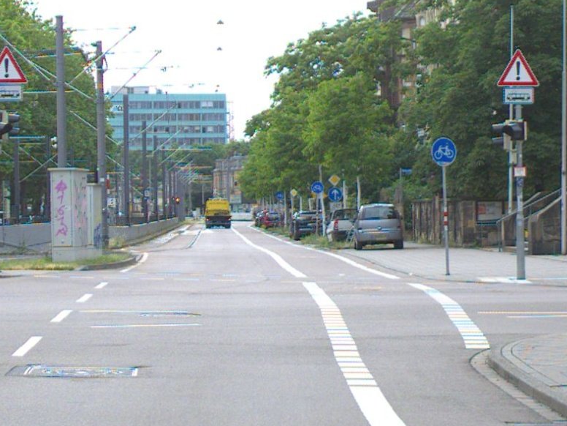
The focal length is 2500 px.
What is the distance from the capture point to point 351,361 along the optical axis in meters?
24.4

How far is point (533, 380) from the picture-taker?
870 inches

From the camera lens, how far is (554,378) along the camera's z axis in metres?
21.4

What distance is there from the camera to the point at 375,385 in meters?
21.7

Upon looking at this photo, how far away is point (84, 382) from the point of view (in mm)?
21469

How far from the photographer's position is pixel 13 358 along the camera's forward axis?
2423 cm

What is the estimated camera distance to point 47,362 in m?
23.4

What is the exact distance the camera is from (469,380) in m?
22.1
